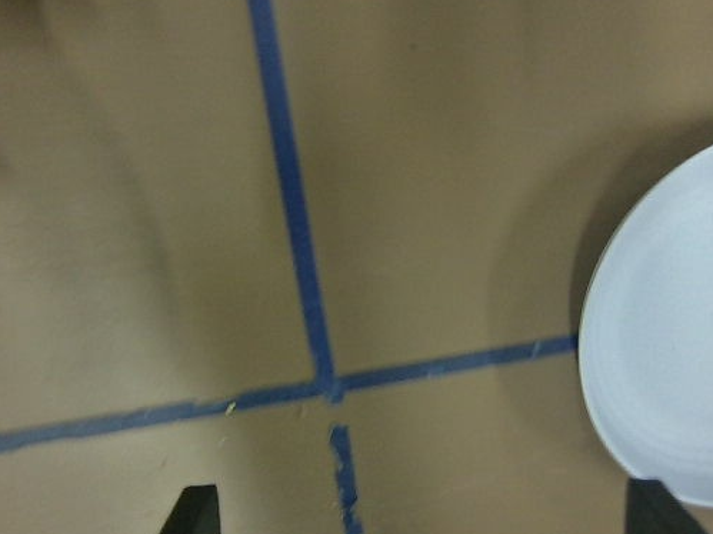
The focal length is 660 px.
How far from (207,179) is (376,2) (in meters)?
0.12

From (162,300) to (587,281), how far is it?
227mm

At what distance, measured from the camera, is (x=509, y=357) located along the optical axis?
365 millimetres

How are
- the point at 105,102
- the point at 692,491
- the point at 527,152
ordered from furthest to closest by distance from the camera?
1. the point at 692,491
2. the point at 527,152
3. the point at 105,102

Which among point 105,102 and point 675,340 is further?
point 675,340

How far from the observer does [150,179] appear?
32.3cm

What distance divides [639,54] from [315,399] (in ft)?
0.81

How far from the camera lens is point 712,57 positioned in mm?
336

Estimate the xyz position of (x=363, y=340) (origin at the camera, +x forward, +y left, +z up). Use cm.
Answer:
(35.8, -0.4, -4.0)

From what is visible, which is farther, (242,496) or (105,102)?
(242,496)

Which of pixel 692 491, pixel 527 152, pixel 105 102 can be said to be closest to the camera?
pixel 105 102

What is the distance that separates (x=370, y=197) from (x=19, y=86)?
17.1 centimetres

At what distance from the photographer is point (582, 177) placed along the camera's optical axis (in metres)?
0.35

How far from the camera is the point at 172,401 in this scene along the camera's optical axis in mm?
349

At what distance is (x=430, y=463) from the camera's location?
1.233 feet

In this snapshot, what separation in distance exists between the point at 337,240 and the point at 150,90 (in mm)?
116

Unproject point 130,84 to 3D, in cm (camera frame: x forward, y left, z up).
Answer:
(31.0, 10.6, 8.5)

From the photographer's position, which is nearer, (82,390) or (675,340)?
(82,390)

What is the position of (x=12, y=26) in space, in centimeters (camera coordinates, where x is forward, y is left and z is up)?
(29.4, 15.3, 10.7)

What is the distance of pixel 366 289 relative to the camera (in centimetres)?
35.0

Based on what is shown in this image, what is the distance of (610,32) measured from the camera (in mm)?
328

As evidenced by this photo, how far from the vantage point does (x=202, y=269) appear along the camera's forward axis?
33.8 cm

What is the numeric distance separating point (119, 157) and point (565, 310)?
0.809 ft
